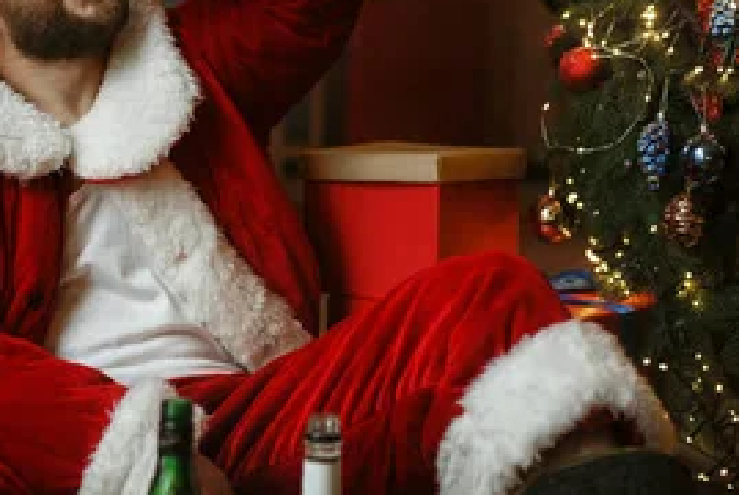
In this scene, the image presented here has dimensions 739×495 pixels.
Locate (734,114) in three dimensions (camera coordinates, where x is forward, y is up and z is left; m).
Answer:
(1.85, 0.17, -0.47)

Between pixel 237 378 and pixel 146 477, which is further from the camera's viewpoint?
pixel 237 378

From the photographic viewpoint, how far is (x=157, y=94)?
5.36 feet

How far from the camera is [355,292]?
186 cm

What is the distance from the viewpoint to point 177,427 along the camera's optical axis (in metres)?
1.12

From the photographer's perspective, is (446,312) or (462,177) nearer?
(446,312)

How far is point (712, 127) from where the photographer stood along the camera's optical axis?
186 centimetres

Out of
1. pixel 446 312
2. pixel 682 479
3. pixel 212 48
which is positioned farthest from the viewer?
pixel 212 48

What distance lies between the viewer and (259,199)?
173 cm

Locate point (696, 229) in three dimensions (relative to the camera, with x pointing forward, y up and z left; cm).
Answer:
(186, 2, -42)

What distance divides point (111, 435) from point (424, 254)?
1.90ft

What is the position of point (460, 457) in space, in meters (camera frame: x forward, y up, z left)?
(1.36, -0.20, -0.09)

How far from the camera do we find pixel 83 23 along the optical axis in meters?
1.61

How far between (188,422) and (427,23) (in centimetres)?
514

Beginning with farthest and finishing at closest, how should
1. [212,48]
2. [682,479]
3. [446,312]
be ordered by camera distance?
1. [212,48]
2. [446,312]
3. [682,479]

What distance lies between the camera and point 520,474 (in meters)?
1.31

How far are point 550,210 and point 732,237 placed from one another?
356 millimetres

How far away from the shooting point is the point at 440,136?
6276mm

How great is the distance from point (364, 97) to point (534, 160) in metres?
0.83

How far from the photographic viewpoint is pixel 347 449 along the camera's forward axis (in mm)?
1488

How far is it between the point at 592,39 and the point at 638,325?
525 mm

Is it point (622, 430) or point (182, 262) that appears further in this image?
point (182, 262)

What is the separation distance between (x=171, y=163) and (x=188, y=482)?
2.10 feet
